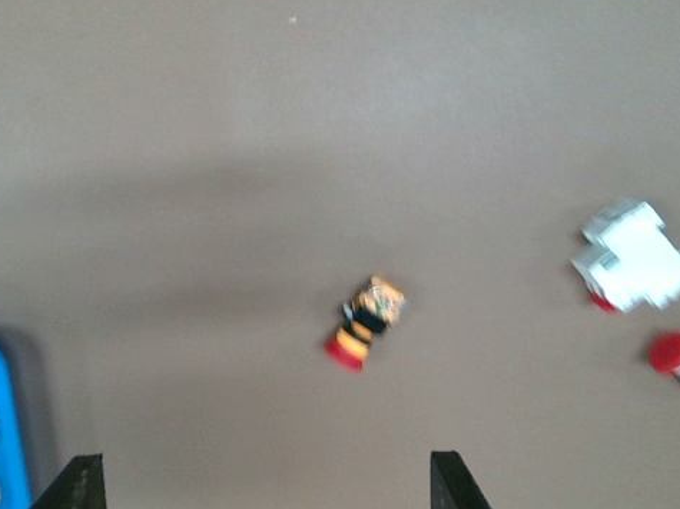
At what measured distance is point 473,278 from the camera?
480 mm

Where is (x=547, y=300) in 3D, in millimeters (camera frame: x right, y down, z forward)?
(177, 40, 486)

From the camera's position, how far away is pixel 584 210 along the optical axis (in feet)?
1.541

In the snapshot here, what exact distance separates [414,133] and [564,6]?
14.6 cm

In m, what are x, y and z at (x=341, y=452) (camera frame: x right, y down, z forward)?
(0.001, 0.184, 0.513)

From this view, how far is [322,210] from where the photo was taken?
18.23 inches

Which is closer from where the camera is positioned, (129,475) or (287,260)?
(287,260)

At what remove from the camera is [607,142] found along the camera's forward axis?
458 millimetres

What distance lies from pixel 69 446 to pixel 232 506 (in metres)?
0.166

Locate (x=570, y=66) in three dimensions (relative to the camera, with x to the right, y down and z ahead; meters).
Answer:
(0.179, -0.147, 0.444)

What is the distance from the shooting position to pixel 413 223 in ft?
1.534

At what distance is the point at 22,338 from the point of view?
1.575 feet

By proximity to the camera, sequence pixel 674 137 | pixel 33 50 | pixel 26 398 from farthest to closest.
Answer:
pixel 26 398, pixel 674 137, pixel 33 50

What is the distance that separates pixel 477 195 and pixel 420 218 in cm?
5.0

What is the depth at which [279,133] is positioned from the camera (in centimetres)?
44.8

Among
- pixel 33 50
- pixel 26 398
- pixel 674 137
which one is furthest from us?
pixel 26 398

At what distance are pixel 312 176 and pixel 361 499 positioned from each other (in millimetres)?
309

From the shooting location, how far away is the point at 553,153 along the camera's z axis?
45.9cm

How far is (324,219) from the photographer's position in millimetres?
465

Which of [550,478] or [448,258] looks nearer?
[448,258]

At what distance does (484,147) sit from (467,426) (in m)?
0.250

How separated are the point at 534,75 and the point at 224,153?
0.254 m

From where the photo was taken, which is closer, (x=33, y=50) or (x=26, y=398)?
(x=33, y=50)
